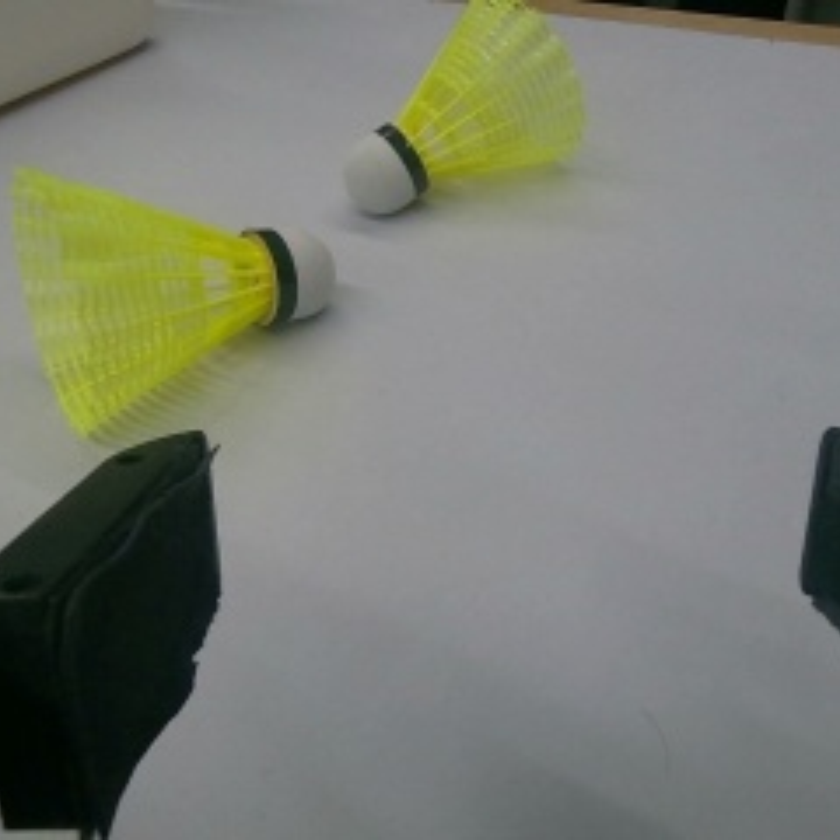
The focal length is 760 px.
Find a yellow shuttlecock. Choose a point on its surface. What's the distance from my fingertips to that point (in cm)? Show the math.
Where the fingertips would meet: pixel (506, 478), depth: about 11.2 cm
Yellow shuttlecock: pixel (152, 285), depth: about 18.7 cm
Forward = object depth - fingertip depth = 18.7 - 11.2 = 7.5 cm
Right of the fingertips: about -8.1 cm
Down from the fingertips: about -4.2 cm
Straight-line distance = sqrt(forward^2 + right^2 + down^2) = sqrt(7.5^2 + (-8.1)^2 + (-4.2)^2) = 11.8 cm
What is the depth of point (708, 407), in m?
0.192
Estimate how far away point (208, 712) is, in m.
0.140
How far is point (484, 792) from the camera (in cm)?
12.7
